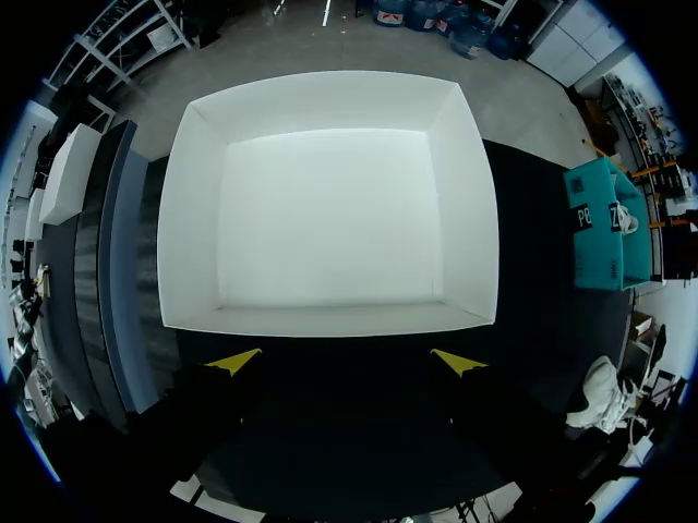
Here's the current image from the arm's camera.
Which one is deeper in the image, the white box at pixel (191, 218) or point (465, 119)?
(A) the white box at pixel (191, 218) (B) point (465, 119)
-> A
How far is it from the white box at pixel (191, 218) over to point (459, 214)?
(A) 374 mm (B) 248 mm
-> A
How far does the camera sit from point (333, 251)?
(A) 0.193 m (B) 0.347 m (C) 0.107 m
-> B
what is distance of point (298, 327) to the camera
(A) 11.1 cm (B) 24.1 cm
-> B
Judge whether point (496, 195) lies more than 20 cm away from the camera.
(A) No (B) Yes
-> B
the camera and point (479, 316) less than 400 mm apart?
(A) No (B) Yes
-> B
